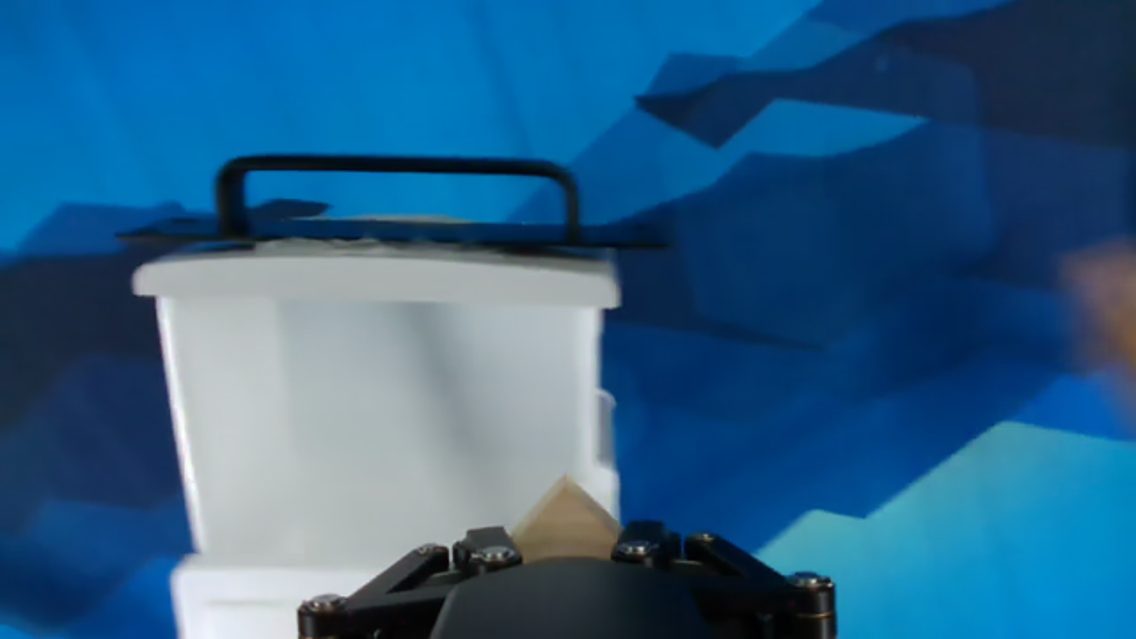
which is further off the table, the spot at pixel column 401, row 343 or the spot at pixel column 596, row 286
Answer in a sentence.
It's the spot at pixel column 596, row 286.

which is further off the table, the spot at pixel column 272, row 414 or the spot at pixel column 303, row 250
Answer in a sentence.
It's the spot at pixel column 303, row 250.

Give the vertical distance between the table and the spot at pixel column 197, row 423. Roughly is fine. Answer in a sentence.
Its height is 18 centimetres.

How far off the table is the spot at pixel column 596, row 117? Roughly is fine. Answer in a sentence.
Its height is 0 centimetres.

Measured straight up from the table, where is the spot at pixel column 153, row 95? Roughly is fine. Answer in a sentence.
It's 0 centimetres up.

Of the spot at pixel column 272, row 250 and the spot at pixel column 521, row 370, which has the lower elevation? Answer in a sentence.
It's the spot at pixel column 521, row 370.

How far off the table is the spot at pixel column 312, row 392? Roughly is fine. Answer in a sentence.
Its height is 11 centimetres.

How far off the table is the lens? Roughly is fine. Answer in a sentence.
It's 45 centimetres up.

